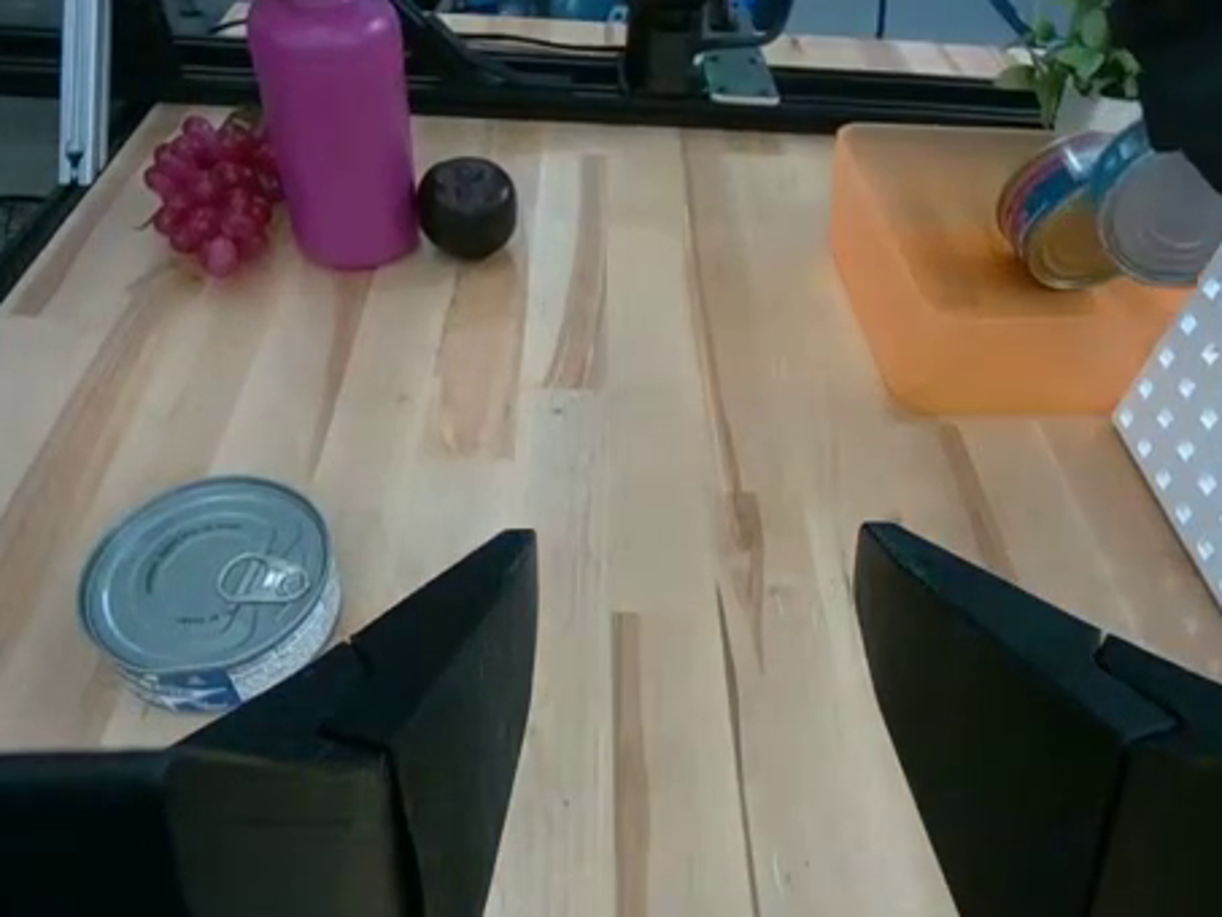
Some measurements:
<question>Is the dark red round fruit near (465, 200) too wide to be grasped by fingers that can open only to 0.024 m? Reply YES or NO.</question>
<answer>YES</answer>
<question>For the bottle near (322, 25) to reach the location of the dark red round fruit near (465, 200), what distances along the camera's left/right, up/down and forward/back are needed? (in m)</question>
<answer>0.054 right, 0.064 down and 0.072 forward</answer>
